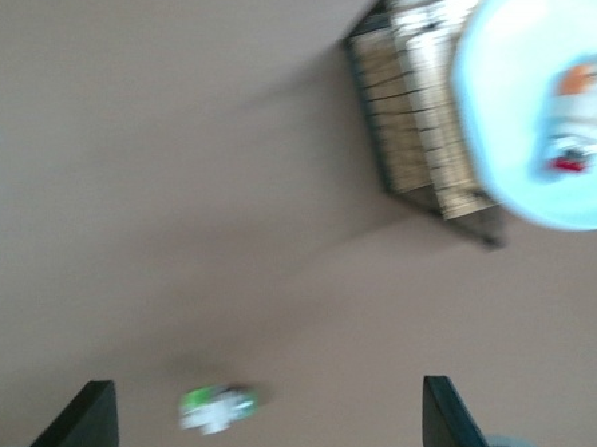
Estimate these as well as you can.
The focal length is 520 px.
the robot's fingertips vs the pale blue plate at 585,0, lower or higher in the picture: Lower.
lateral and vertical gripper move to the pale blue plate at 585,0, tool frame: Right 196 millimetres; up 175 millimetres.
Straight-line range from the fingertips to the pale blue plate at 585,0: 325 millimetres.
